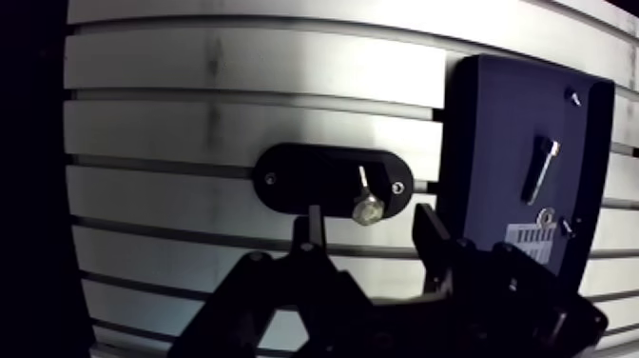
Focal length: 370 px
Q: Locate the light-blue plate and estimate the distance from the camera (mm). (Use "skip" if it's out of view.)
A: skip
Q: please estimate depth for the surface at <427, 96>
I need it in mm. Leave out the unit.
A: 225
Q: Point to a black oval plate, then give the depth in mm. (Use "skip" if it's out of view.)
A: <304, 176>, 228mm
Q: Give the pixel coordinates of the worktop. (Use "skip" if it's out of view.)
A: <190, 124>
